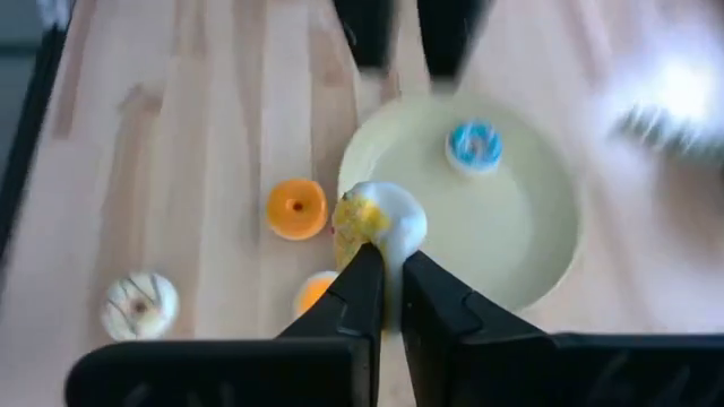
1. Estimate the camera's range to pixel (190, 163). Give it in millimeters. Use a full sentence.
Pixel (190, 163) appears at a camera distance of 306 mm.
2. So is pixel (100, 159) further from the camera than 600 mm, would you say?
no
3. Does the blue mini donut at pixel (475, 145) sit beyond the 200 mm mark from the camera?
yes
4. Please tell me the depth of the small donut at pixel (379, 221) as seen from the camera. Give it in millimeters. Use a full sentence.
The distance from the camera to the small donut at pixel (379, 221) comes out to 98 mm.
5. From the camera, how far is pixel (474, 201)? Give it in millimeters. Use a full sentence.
Pixel (474, 201) is at a depth of 310 mm.
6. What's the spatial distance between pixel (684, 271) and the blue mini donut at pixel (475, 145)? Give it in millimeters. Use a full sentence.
The segment joining pixel (684, 271) and the blue mini donut at pixel (475, 145) has a length of 207 mm.
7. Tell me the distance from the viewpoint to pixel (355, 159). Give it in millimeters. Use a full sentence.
Pixel (355, 159) has a depth from the camera of 310 mm.
